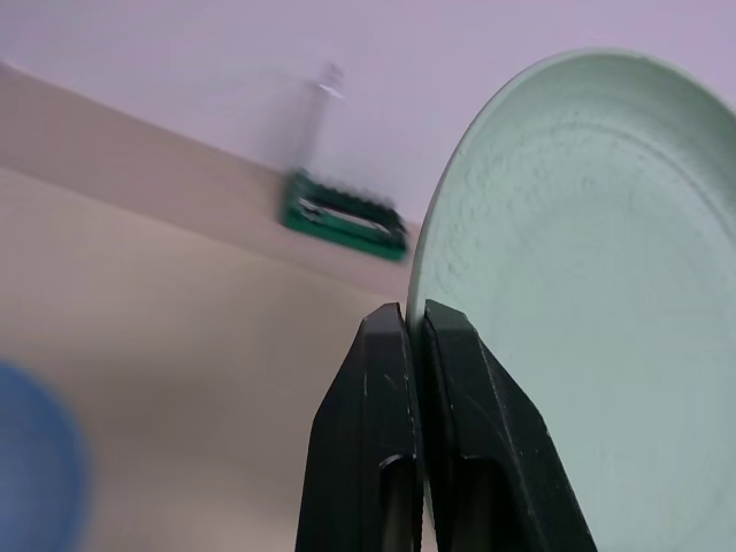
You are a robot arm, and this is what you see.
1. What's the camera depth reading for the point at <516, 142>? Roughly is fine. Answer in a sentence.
From the viewpoint of this photo, the point at <516, 142> is 14 cm away.
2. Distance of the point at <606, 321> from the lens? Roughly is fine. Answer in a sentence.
From the lens, the point at <606, 321> is about 15 cm away.
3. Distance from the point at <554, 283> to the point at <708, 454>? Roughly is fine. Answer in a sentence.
The real-world distance between the point at <708, 454> and the point at <554, 283> is approximately 9 cm.
